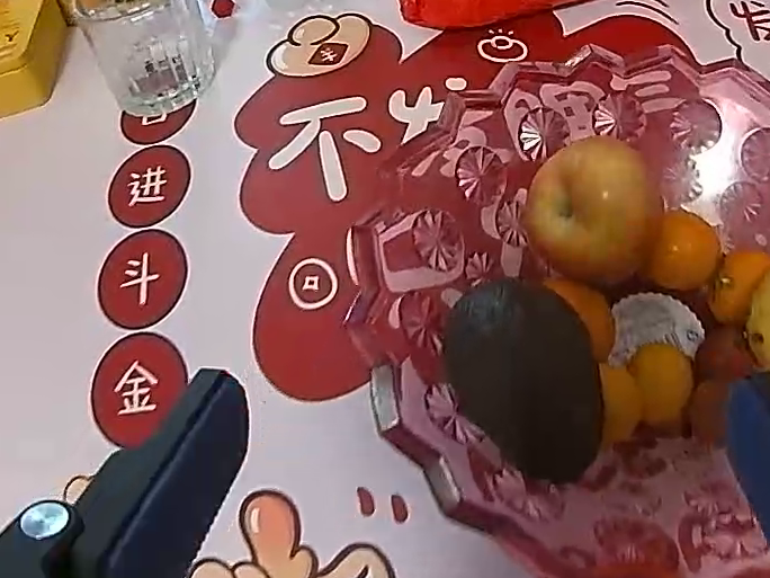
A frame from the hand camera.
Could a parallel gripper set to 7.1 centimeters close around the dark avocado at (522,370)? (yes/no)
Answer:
yes
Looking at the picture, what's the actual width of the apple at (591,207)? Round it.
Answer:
It measures about 6 centimeters.
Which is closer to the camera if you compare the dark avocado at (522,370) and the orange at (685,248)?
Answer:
The dark avocado sits closer.
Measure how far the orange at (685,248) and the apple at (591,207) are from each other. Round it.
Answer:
6 centimeters or so.
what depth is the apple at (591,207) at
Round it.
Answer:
Approximately 30 centimeters.
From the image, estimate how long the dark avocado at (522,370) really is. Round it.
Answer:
Somewhere around 8 centimeters.
